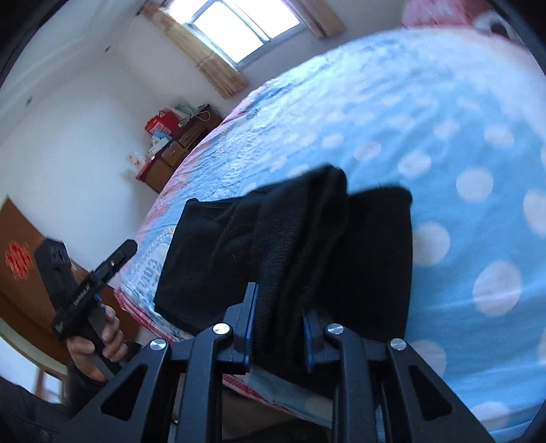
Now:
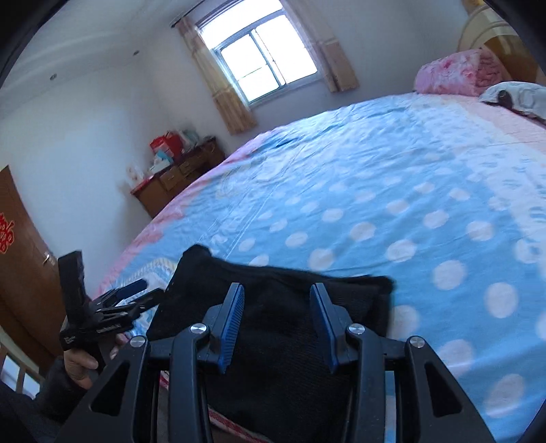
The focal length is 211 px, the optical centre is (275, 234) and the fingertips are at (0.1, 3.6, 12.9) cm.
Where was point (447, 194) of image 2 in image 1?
[454, 105]
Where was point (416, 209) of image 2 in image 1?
[422, 121]
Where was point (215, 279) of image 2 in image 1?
[209, 223]
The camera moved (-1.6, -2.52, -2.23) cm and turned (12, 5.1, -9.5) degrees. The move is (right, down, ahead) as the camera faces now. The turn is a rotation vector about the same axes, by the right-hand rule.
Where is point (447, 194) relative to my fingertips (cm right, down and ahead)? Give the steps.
In image 1: (454, 105)
Lens distortion: too large to triangulate
Estimated depth: about 19.3 cm
Right of the camera: about 21.5 cm
Down from the camera: about -5.0 cm
Offset = (right, down, depth) - fingertips = (21.5, -5.0, 19.3) - (0.1, 3.6, 12.9) = (21.4, -8.6, 6.4) cm
Between the fingers? no
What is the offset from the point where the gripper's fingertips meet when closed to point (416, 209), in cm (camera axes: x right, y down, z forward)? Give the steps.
In image 1: (422, 121)
Lens distortion: too large to triangulate
Estimated depth: about 20.8 cm
Right of the camera: about 16.8 cm
Down from the camera: about -3.1 cm
Offset = (right, down, depth) - fingertips = (16.8, -3.1, 20.8) - (0.1, 3.6, 12.9) = (16.7, -6.7, 7.9) cm
Between the fingers? no
